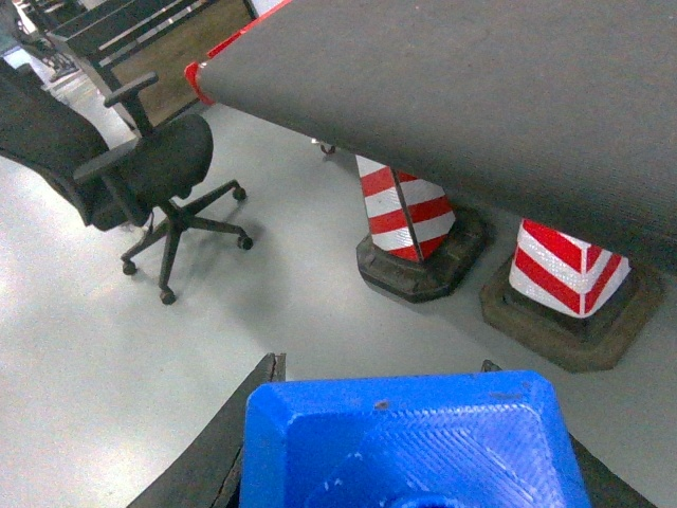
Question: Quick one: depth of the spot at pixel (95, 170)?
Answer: ~125.4 centimetres

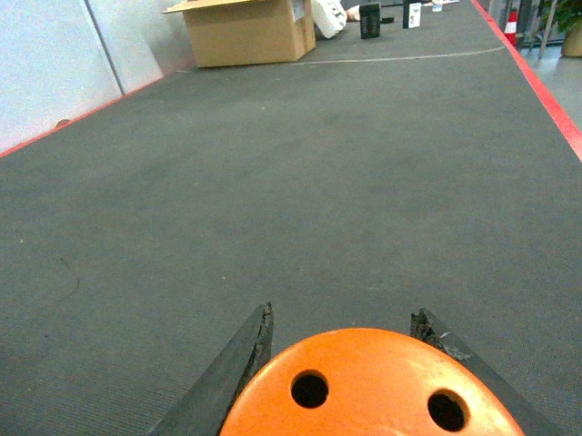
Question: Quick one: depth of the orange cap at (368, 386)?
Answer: ~6.2 centimetres

